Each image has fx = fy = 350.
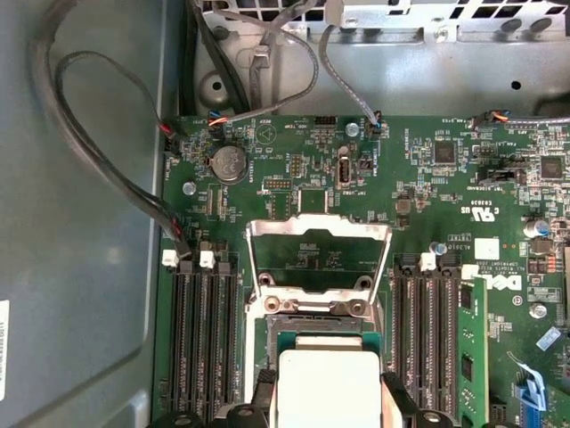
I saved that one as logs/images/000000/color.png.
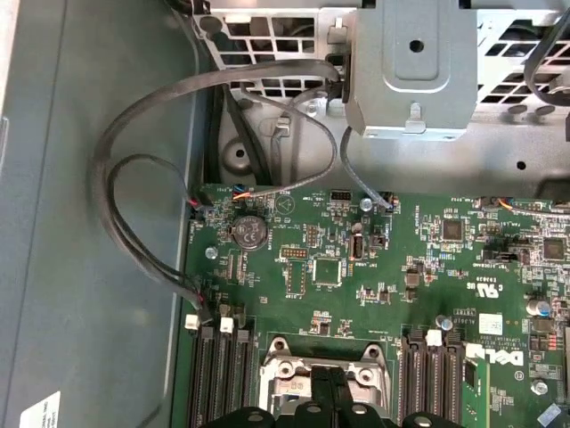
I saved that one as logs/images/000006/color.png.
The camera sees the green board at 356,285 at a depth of 8.2in.
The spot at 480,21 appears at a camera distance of 5.8in.
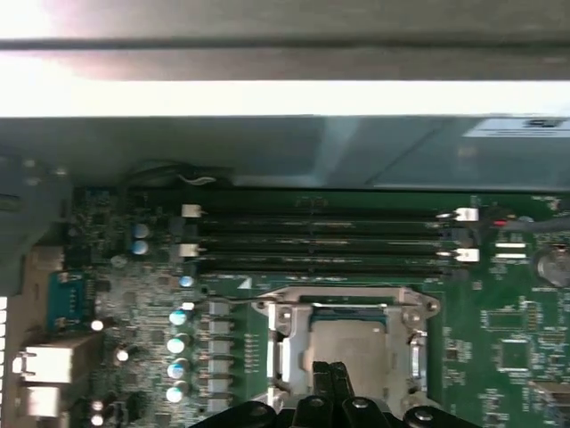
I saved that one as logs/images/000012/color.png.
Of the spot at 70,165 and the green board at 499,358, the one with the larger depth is the green board at 499,358.
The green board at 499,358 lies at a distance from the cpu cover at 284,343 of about 4.7in.
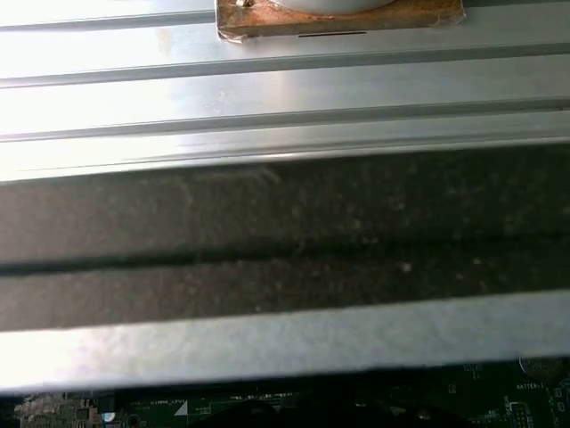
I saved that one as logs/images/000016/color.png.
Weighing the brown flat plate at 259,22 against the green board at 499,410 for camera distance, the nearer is the green board.
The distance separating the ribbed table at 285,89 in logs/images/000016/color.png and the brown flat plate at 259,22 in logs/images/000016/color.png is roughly 1.7in.
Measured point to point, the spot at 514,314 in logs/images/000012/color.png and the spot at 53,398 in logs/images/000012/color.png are 9.6in apart.
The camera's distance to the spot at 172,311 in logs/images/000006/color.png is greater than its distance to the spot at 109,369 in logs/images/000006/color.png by 2.4in.
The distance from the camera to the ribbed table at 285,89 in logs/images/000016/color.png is 8.5in.
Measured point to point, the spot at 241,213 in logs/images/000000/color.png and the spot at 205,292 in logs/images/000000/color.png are 1.9in apart.
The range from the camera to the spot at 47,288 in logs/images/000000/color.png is 4.8in.
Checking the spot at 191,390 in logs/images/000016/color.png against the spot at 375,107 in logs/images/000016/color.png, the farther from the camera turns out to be the spot at 375,107 in logs/images/000016/color.png.
